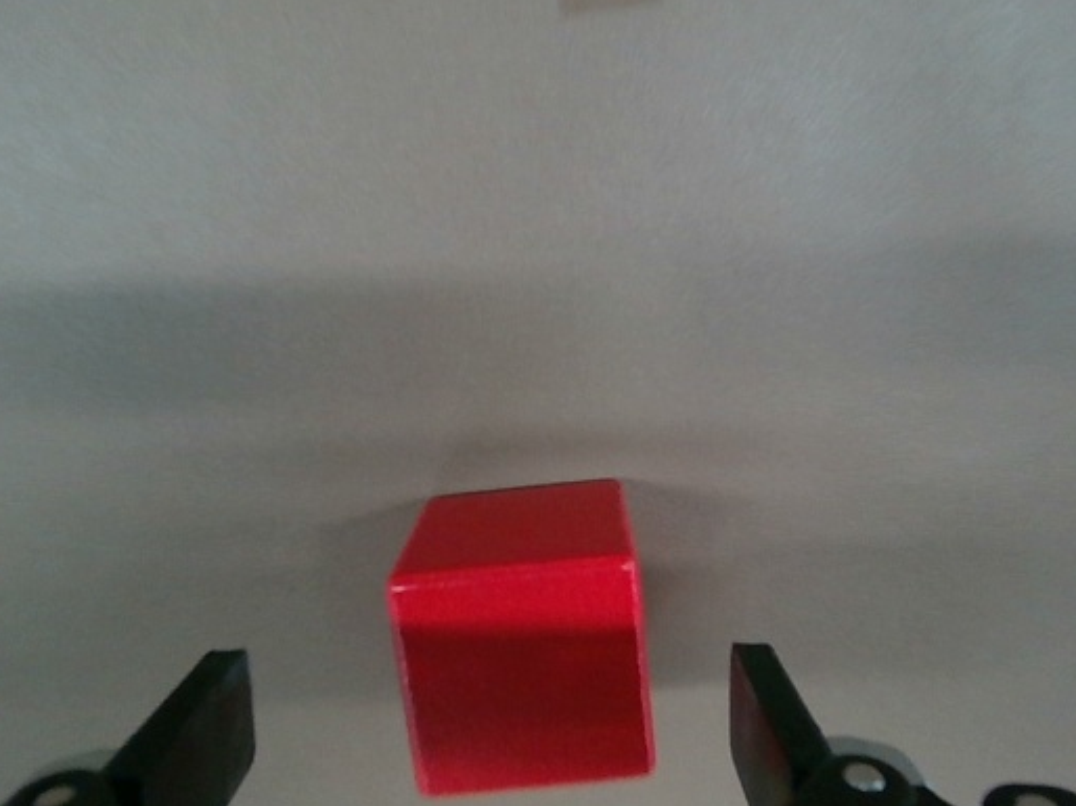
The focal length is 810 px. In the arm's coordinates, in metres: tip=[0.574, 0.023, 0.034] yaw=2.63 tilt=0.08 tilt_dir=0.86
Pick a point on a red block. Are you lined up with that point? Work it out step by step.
Red block: at (513, 589)
Where the gripper would land: (496, 663)
Error right in the image ≈ 0.004 m
Error up in the image ≈ 0.017 m
Image right, in the arm's axes = (cos(yaw), sin(yaw)) = (cos(2.63), sin(2.63)) = (-0.872, 0.490)
Image up, in the arm's axes = (-sin(yaw), cos(yaw)) = (-0.490, -0.872)
Move = error right * image right + error up * image up = 0.004 * (-0.872, 0.490) + 0.017 * (-0.490, -0.872) = (-0.012, -0.013) m
New position = tip + move = (0.574, 0.023) + (-0.012, -0.013) = (0.562, 0.010) m
Length of the move = sqrt((-0.012)^2 + (-0.013)^2) = 0.018 m
Lined up (within 0.02 m)? 0.018 < 0.02, so yes
